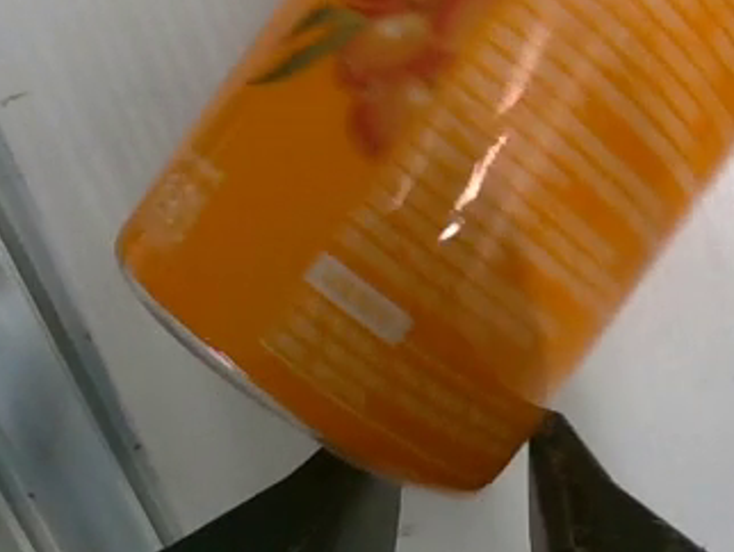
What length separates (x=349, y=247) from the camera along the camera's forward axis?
100 mm

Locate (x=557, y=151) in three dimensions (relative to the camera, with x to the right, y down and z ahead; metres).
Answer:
(0.022, -0.014, 0.102)

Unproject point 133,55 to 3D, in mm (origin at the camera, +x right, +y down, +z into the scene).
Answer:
(-41, -39, 170)

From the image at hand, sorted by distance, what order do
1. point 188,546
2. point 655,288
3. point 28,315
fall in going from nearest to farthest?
point 188,546 < point 655,288 < point 28,315

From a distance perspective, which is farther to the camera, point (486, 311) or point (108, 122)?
point (108, 122)

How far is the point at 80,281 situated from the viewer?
183mm

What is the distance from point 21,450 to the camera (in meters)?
0.20

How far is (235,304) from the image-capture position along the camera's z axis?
0.10 metres

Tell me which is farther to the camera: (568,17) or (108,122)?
(108,122)

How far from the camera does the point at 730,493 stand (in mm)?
174

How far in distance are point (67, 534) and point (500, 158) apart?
14.7 centimetres

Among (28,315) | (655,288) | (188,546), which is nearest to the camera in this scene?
(188,546)

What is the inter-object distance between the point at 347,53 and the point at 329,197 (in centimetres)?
1.7

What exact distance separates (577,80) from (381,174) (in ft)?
0.08

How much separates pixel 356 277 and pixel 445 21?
0.03 metres

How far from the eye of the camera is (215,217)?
10.5cm

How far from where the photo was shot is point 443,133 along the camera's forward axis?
99 millimetres

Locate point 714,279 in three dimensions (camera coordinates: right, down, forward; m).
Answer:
(0.066, 0.000, 0.164)

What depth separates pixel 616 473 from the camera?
106 mm

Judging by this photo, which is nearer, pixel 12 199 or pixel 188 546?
pixel 188 546

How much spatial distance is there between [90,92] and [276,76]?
3.08 inches

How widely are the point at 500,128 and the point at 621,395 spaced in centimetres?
9.0

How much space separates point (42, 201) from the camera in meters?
0.18
